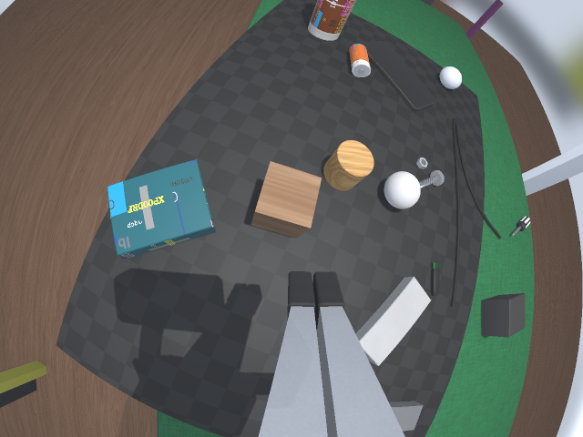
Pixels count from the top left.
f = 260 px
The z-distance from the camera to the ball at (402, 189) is twenty-three centimetres.
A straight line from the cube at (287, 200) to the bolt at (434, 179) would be twenty centimetres long.
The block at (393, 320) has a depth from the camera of twenty-two centimetres.
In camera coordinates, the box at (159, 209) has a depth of nineteen centimetres.
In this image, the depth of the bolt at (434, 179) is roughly twenty-eight centimetres.
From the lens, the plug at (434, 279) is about twenty-five centimetres away.
